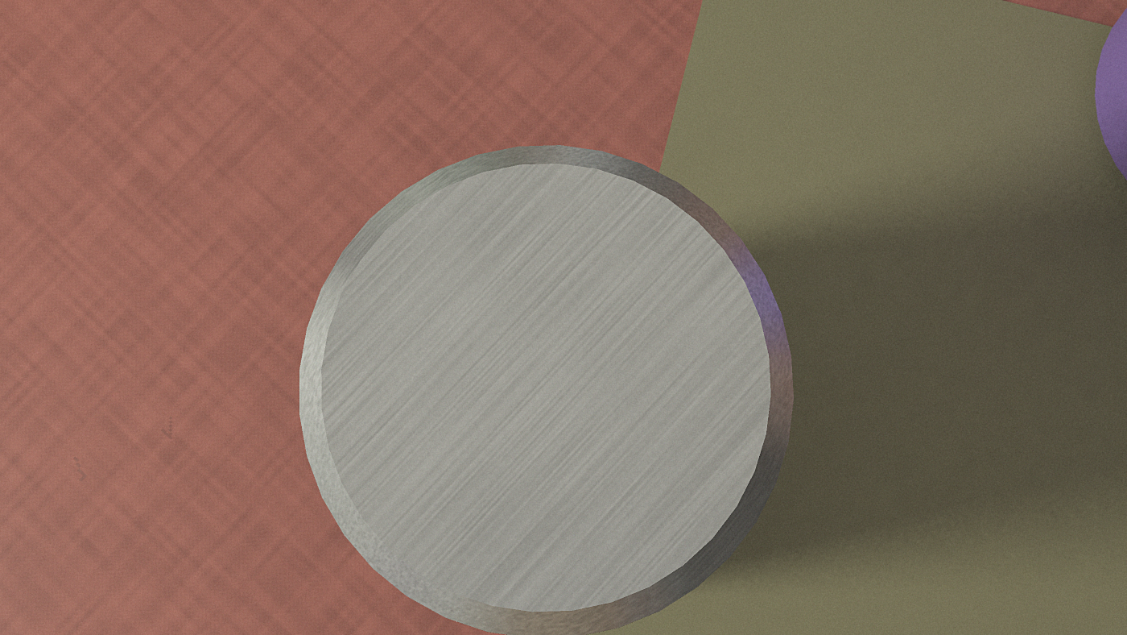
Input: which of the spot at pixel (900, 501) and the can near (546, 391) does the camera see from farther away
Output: The spot at pixel (900, 501)
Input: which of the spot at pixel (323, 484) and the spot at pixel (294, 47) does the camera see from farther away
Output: The spot at pixel (294, 47)
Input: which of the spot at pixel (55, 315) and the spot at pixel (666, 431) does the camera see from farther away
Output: The spot at pixel (55, 315)
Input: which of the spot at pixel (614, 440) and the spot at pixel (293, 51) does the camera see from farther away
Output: The spot at pixel (293, 51)
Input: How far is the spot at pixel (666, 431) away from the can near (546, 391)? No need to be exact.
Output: Approx. 2 centimetres
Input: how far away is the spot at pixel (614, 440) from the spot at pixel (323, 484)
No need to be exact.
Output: Approx. 4 centimetres
